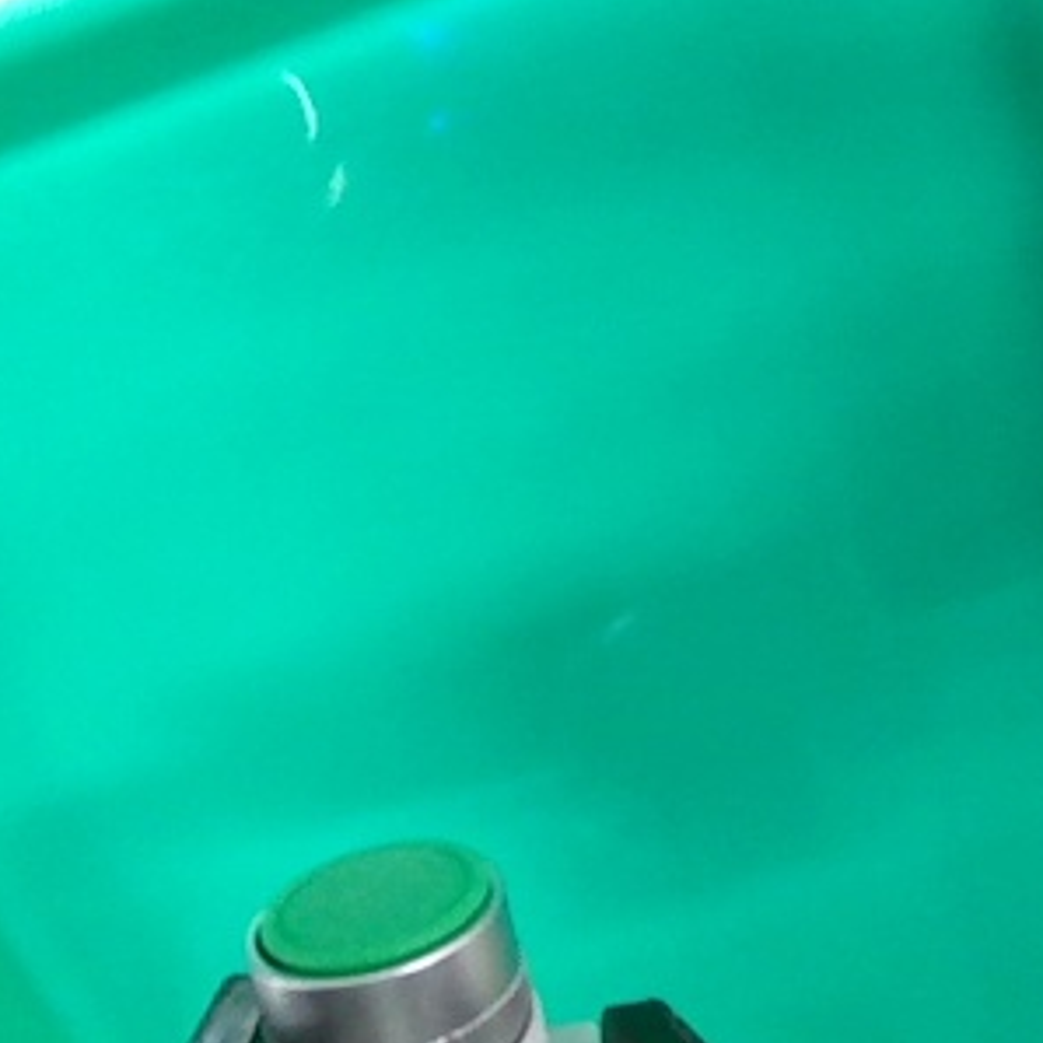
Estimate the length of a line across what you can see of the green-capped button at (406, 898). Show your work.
True size ≈ 2.4 cm
Edge pixels: (261, 947), (490, 871)
Size in the image = √((490 - 261)² + (947 - 871)²) = 241 px
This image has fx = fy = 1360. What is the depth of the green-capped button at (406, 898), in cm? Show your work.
Distance = focal length × true size / size in the image = 1360 × 2.4 / 241 = 13.5 cm
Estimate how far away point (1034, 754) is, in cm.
24.1
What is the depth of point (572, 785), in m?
0.24
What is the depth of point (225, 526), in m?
0.21
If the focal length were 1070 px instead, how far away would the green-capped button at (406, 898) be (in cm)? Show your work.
Distance = focal length × true size / size in the image = 1070 × 2.4 / 241 = 10.7 cm
